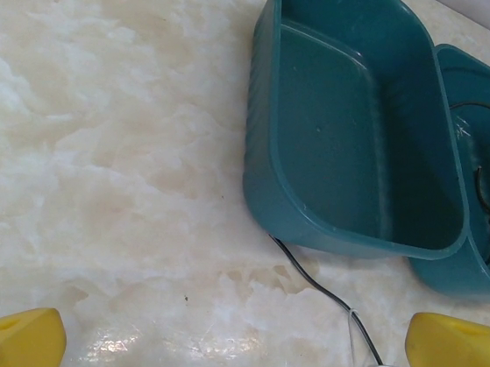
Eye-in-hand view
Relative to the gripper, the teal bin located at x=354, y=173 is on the right.
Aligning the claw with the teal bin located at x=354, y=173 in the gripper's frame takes 104 mm right and 38 mm down.
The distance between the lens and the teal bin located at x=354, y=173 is 301 mm.
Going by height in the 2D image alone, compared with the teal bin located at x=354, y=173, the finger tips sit lower.
